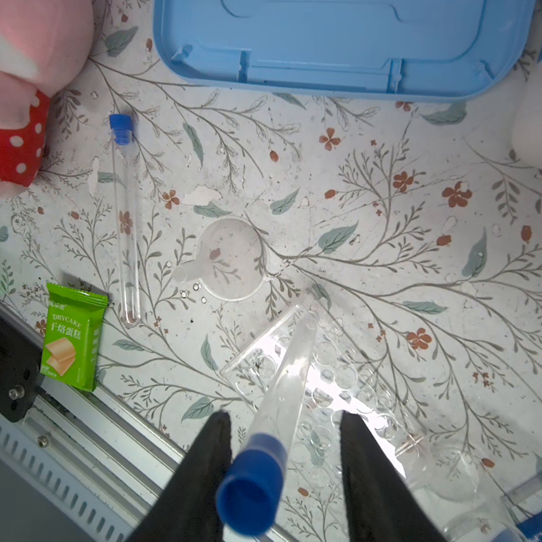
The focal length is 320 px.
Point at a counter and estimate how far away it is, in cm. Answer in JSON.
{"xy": [474, 269], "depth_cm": 21.3}
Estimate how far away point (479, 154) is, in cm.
20.7
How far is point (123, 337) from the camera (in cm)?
27.5
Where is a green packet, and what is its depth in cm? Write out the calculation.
Pixel: (72, 342)
Endpoints: (64, 383), (78, 289)
Size in the image = sqrt((78 - 64)^2 + (383 - 289)^2) = 95 px
Real size ≈ 7.8 cm
Depth = focal length * real size / size in the image = 320 * 7.8 / 95 = 26.3 cm
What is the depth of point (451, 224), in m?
0.214
